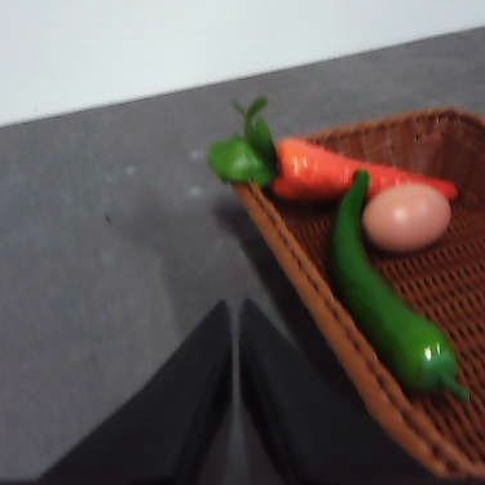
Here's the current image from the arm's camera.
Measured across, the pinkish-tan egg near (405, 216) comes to 5 cm.
